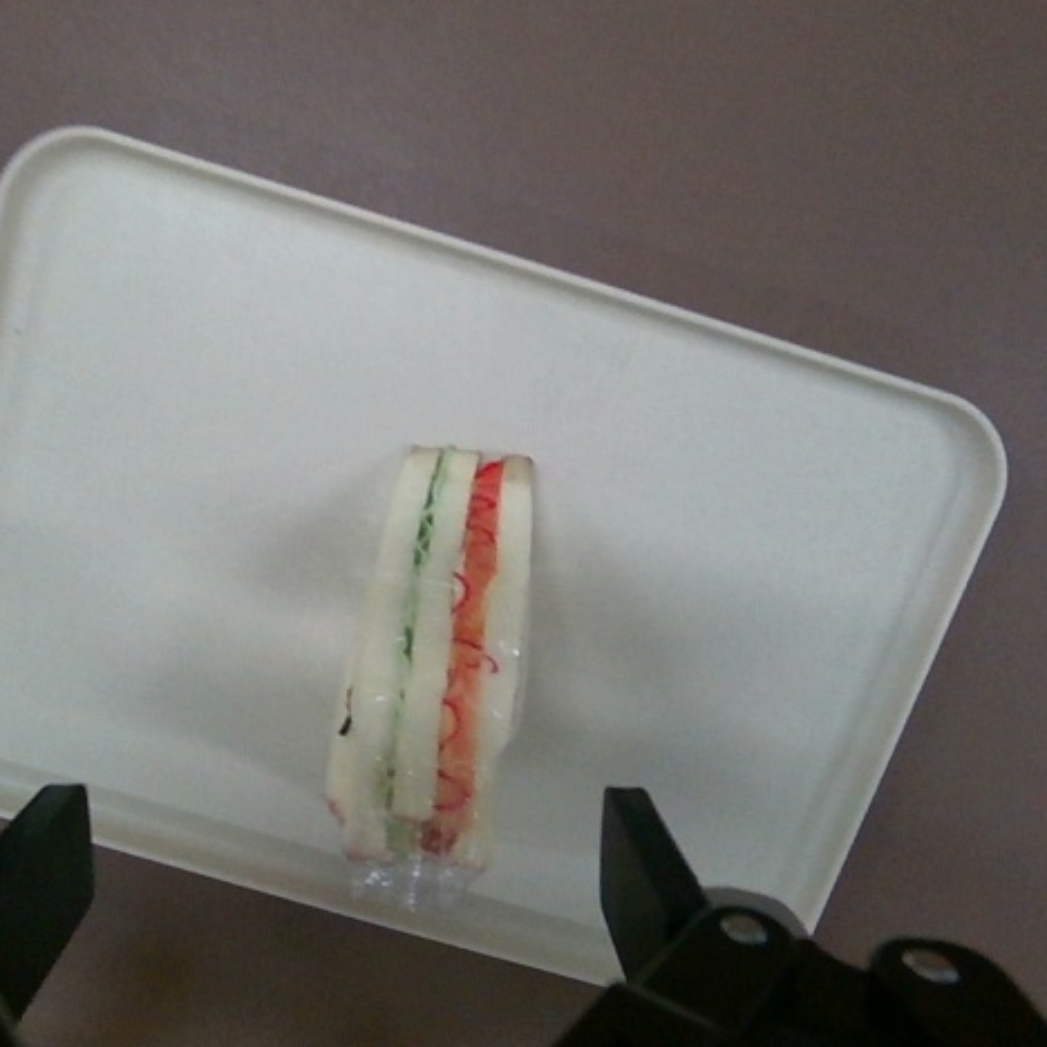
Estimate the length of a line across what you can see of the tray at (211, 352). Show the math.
Real size: about 27.0 cm
Opposite edges: (325, 906), (524, 263)
Size in pixels = sqrt((524 - 325)^2 + (906 - 263)^2) = 673 px
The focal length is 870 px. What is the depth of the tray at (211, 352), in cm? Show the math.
Depth = focal length * real size / size in pixels = 870 * 27.0 / 673 = 34.9 cm
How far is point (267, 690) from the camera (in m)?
0.346
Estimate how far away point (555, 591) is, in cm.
33.6
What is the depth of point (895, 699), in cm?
34.0
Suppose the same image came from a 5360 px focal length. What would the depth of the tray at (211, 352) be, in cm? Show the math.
Depth = focal length * real size / size in pixels = 5360 * 27.0 / 673 = 215.0 cm
